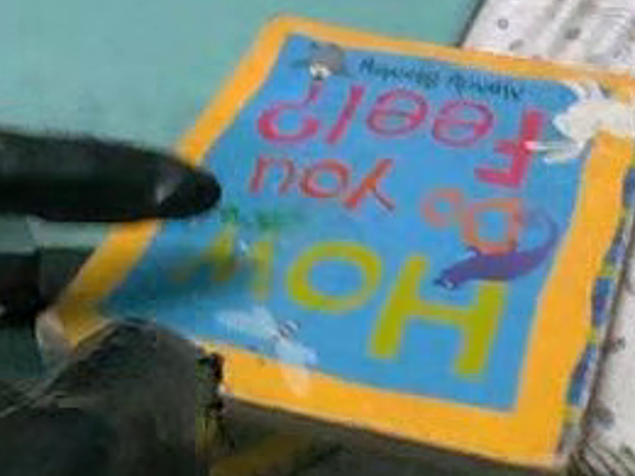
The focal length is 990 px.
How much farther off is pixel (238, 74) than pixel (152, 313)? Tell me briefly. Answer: From the camera, pixel (238, 74) is more distant than pixel (152, 313) by 3.3 inches.
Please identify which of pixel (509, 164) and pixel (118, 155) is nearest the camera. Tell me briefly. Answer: Comparing how far pixel (509, 164) and pixel (118, 155) are from the camera, the nearer is pixel (118, 155).
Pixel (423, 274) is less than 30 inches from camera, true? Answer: Yes.
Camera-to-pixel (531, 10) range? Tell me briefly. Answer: Pixel (531, 10) is at a depth of 17.2 inches.
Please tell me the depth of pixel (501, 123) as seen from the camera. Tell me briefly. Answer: Pixel (501, 123) sits 15.1 inches from the camera.
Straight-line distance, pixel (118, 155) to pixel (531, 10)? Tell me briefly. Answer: The 3D distance between pixel (118, 155) and pixel (531, 10) comes to 8.3 inches.
